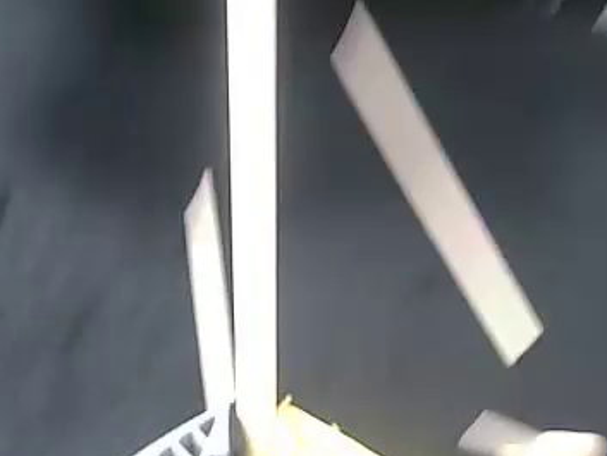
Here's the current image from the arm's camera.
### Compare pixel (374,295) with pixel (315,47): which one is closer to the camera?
Pixel (374,295)

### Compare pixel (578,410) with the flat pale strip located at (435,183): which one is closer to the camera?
Pixel (578,410)

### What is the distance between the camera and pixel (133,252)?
415 millimetres

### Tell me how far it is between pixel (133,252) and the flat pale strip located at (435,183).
170 millimetres

